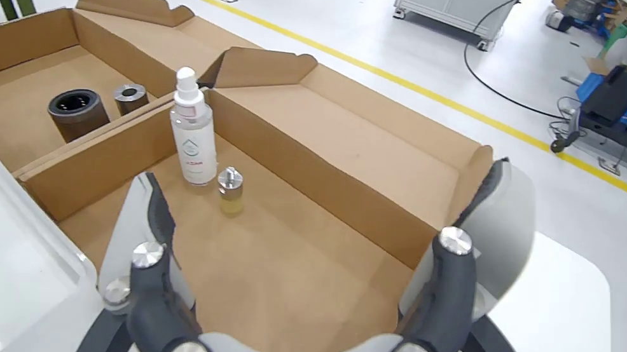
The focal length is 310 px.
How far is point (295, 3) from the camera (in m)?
2.642
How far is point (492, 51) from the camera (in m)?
2.513
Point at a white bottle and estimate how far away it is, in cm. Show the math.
Pixel: (190, 117)
Edge pixels: (172, 128), (212, 124)
Size in pixels = sqrt((212 - 172)^2 + (128 - 124)^2) = 40 px
Actual size: about 3.9 cm
Distance from the camera = focal length * actual size / size in pixels = 310 * 3.9 / 40 = 30.2 cm
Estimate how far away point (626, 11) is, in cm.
259.5
